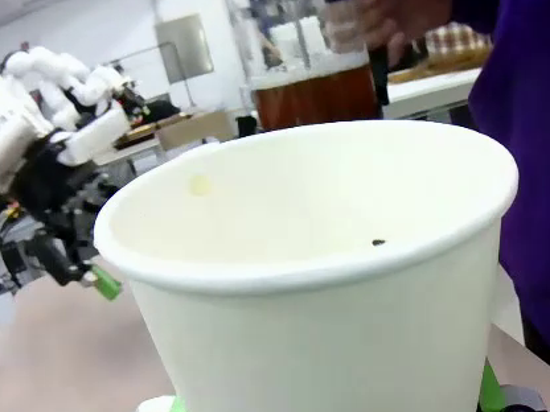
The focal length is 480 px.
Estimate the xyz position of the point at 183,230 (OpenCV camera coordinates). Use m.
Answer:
(-0.023, 0.006, 0.122)

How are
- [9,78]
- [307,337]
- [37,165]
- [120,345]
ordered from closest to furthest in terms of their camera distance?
[307,337], [37,165], [120,345], [9,78]

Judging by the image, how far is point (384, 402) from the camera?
7.1 cm

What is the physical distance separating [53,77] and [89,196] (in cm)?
201.8

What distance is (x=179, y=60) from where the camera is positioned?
6.189 meters

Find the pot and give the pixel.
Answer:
[299,45]

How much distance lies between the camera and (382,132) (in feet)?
0.419

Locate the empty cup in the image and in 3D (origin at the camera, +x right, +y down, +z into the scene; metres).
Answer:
(311,310), at (0.005, 0.014, 0.062)

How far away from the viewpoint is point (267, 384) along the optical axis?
70mm

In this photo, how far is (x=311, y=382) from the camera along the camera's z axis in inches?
2.69

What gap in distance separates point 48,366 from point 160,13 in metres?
6.190

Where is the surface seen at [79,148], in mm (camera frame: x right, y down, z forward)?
(-184, -55, 428)

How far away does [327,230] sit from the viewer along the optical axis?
0.464ft

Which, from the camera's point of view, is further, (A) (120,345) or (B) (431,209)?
(A) (120,345)

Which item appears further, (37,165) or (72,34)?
(72,34)

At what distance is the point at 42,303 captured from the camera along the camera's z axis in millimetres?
743

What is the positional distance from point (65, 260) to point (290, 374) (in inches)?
17.08

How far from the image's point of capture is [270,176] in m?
0.138

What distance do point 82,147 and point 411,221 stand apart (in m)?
0.377
